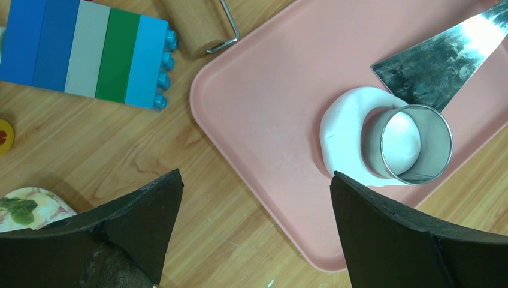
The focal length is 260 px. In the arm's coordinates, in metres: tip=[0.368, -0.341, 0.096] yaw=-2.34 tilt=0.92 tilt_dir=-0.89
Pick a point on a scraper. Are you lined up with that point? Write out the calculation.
Scraper: at (424, 74)
Spot straight below the gripper: (242, 167)
Error right in the image ~ 0.176 m
Error up in the image ~ 0.091 m
Image right, in the arm's axes = (cos(yaw), sin(yaw)) = (cos(-2.34), sin(-2.34)) = (-0.696, -0.718)
Image up, in the arm's axes = (-sin(yaw), cos(yaw)) = (0.718, -0.696)
Move = error right * image right + error up * image up = 0.176 * (-0.696, -0.718) + 0.091 * (0.718, -0.696) = (-0.057, -0.190) m
New position = tip + move = (0.368, -0.341) + (-0.057, -0.190) = (0.311, -0.531) m
Distance to move = sqrt((-0.057)**2 + (-0.190)**2) = 0.198 m
Lined up (within 0.02 m)? 0.198 >= 0.02, so no
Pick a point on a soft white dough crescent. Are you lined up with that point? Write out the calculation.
Soft white dough crescent: at (362, 99)
Spot straight below the gripper: (242, 167)
Error right in the image ~ 0.106 m
Error up in the image ~ 0.063 m
Image right, in the arm's axes = (cos(yaw), sin(yaw)) = (cos(-2.34), sin(-2.34)) = (-0.696, -0.718)
Image up, in the arm's axes = (-sin(yaw), cos(yaw)) = (0.718, -0.696)
Move = error right * image right + error up * image up = 0.106 * (-0.696, -0.718) + 0.063 * (0.718, -0.696) = (-0.029, -0.120) m
New position = tip + move = (0.368, -0.341) + (-0.029, -0.120) = (0.339, -0.461) m
Distance to move = sqrt((-0.029)**2 + (-0.120)**2) = 0.123 m
Lined up (within 0.02 m)? 0.123 >= 0.02, so no
